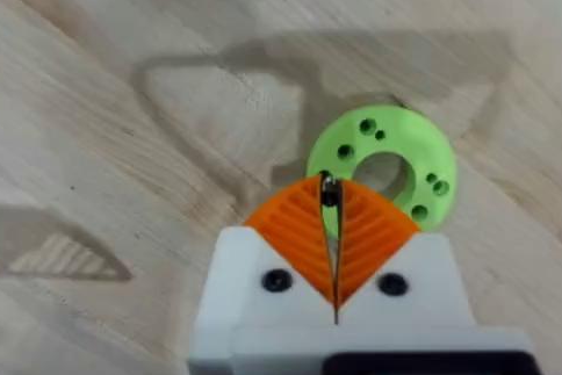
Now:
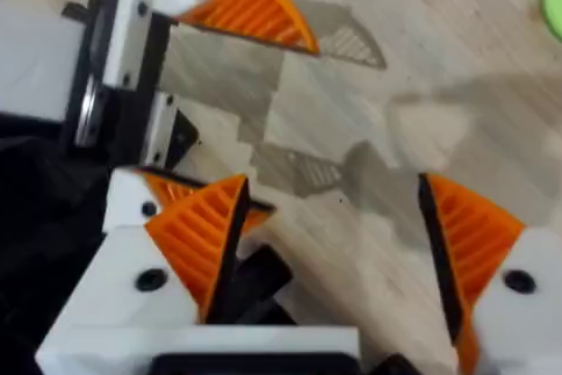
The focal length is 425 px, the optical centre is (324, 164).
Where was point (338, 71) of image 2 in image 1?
[60, 293]
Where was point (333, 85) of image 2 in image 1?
[57, 311]
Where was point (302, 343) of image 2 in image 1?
on the gripper
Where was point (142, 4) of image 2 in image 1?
out of view
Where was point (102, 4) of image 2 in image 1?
out of view
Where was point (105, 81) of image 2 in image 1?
out of view
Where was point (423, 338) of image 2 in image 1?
out of view
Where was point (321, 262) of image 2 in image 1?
out of view
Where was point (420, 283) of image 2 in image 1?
out of view
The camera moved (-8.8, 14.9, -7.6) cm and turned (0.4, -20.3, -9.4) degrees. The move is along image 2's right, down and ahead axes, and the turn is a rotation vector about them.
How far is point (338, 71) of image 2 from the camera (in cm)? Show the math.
In image 1: (60, 293)
Lens distortion: small
With the camera's turn undone = (60, 293) rotated by (-0.4, 20.3, 9.4) degrees = (222, 251)
Parallax in y = 251 − 71 = 180 px
Pixels from centre = 251 − 164 = 87 px
Depth = (focal length × move down − pixels from centre × move ahead) / parallax = (425 × 14.9 − 87 × (-7.6)) / 180 = (6332.5 − (-661.2)) / 180 = 6993.7 / 180 = 38.9 cm
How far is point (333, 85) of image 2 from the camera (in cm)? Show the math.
In image 1: (57, 311)
Lens distortion: small
With the camera's turn undone = (57, 311) rotated by (-0.4, 20.3, 9.4) degrees = (217, 265)
Parallax in y = 265 − 85 = 180 px
Pixels from centre = 265 − 164 = 101 px
Depth = (focal length × move down − pixels from centre × move ahead) / parallax = (425 × 14.9 − 101 × (-7.6)) / 180 = (6332.5 − (-767.6)) / 180 = 7100.1 / 180 = 39.4 cm
